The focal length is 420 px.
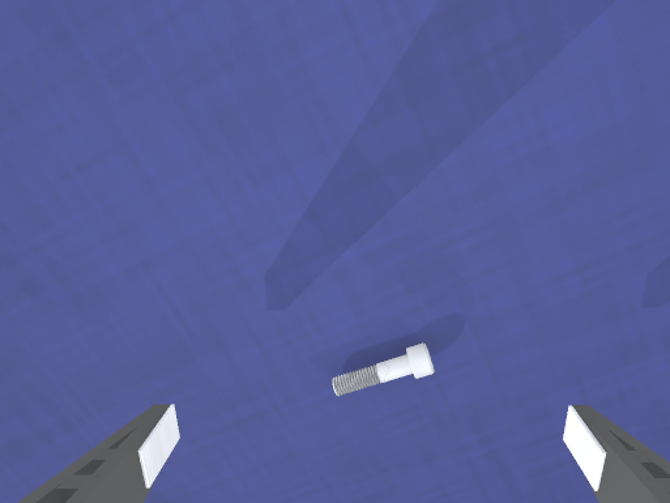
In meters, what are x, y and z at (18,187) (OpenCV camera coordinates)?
(-0.086, -0.017, 0.122)

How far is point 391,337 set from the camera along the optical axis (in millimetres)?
126

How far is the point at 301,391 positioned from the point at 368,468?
0.124ft

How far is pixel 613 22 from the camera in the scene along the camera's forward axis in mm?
98

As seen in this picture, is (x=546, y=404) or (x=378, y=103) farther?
(x=546, y=404)

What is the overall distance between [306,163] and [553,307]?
8.2 centimetres

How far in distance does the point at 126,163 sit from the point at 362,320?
0.078 metres

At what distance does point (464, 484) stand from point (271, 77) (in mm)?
142

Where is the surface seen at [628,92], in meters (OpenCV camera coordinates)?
(0.074, -0.040, 0.102)

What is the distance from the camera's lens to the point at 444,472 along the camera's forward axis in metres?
0.140

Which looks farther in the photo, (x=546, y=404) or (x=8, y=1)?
(x=546, y=404)

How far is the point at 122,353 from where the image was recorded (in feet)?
0.442

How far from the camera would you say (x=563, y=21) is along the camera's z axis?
0.099 m

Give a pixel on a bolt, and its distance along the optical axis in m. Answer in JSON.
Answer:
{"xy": [387, 371], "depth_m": 0.122}

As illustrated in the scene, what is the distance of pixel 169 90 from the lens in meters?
0.111

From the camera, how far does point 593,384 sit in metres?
0.126

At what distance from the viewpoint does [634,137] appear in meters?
0.105
